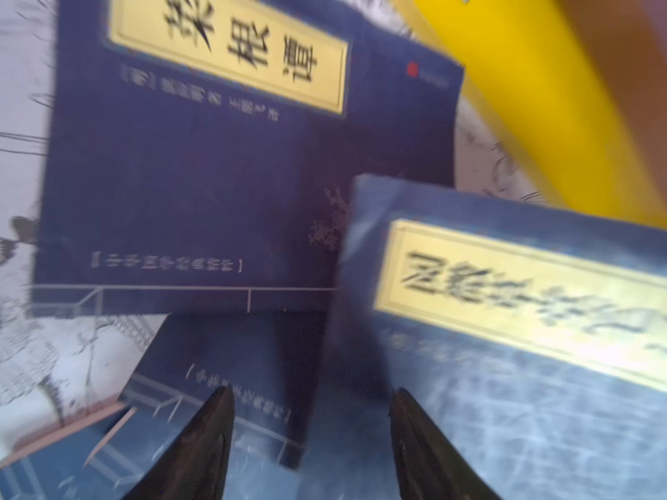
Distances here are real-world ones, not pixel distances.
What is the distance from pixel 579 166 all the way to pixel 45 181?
334 mm

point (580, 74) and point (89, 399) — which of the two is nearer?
point (89, 399)

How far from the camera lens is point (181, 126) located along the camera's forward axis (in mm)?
95

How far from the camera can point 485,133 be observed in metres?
0.214

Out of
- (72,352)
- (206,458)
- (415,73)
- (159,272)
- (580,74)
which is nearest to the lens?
(206,458)

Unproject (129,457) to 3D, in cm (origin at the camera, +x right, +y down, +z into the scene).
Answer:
(-7.6, 7.3, 10.0)

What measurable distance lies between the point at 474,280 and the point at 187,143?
0.106 metres

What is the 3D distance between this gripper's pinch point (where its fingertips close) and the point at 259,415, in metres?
0.031

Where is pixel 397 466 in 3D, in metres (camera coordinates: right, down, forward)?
(0.019, 0.064, 0.092)

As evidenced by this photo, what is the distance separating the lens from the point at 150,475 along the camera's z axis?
0.190ft

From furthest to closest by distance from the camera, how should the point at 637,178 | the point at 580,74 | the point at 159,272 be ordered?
the point at 637,178
the point at 580,74
the point at 159,272

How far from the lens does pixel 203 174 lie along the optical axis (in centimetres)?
10.0

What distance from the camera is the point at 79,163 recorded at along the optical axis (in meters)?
0.082

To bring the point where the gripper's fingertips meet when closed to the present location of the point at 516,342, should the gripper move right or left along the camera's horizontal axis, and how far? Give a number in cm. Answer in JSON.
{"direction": "right", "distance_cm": 6.4}

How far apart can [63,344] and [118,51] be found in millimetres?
112

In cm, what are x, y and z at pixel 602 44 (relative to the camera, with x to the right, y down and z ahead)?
(22.1, -15.9, 24.9)

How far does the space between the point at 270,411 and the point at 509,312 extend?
0.094m

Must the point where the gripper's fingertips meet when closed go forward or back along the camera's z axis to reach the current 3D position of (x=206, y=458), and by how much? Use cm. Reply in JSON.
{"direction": "back", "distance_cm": 2.3}

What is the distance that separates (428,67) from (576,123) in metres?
0.164

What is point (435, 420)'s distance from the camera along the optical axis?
0.096 meters

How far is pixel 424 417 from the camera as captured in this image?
7.9 centimetres

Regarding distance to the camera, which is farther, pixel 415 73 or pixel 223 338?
pixel 415 73

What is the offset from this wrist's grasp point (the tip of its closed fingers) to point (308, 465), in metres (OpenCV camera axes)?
(-0.001, 0.025, 0.009)

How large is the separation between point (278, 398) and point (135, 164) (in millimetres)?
99

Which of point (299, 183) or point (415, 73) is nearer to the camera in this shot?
point (299, 183)

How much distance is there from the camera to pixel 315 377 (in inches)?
4.87

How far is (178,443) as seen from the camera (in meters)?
0.066
